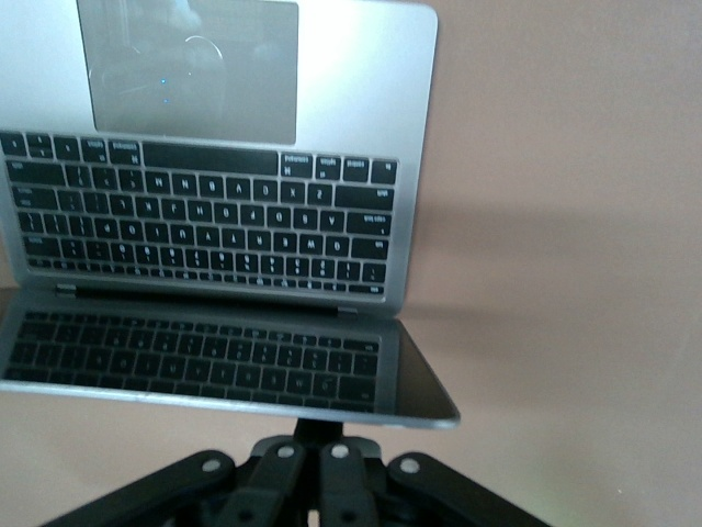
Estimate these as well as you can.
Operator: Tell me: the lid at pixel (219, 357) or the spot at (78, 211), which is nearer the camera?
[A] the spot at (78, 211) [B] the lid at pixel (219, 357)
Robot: B
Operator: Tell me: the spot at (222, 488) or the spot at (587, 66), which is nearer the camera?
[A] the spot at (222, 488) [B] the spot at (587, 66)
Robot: A
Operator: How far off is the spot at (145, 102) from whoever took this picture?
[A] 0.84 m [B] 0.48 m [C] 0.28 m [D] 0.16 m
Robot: C
